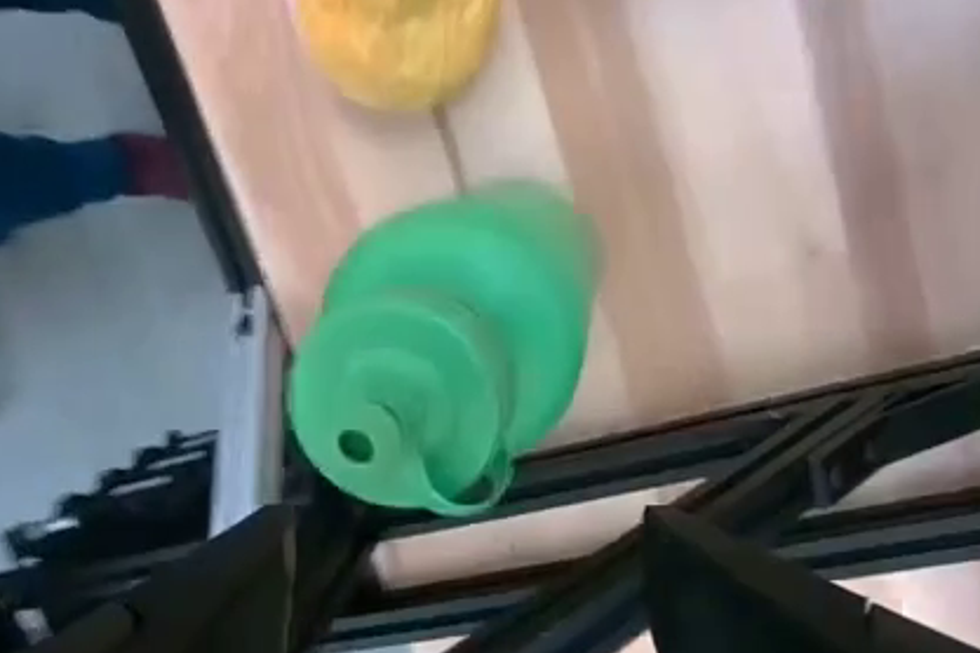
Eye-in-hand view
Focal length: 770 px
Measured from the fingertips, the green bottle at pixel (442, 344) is 0.054 metres away.
